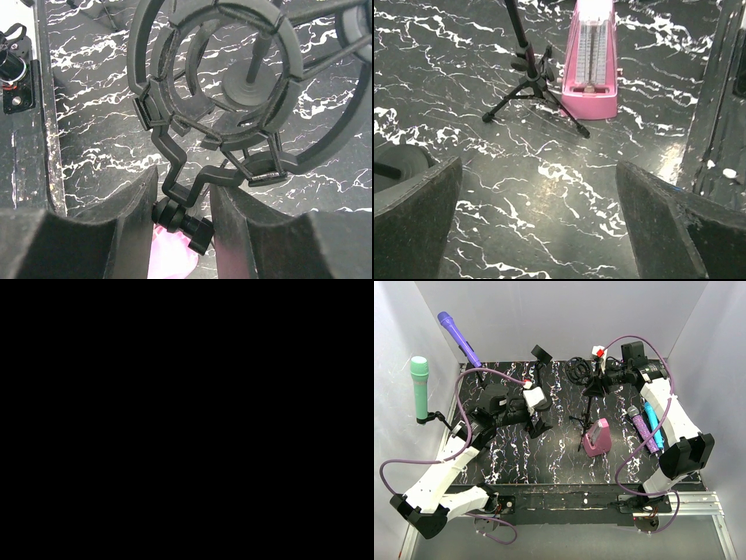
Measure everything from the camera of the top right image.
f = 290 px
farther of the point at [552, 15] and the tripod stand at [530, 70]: the point at [552, 15]
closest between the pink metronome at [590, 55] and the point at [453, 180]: the point at [453, 180]
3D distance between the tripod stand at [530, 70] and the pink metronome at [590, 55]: 8.3 centimeters
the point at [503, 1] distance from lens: 56.6 centimeters
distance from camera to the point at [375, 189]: 44.8 centimeters
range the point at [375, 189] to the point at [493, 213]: 20.1 centimeters
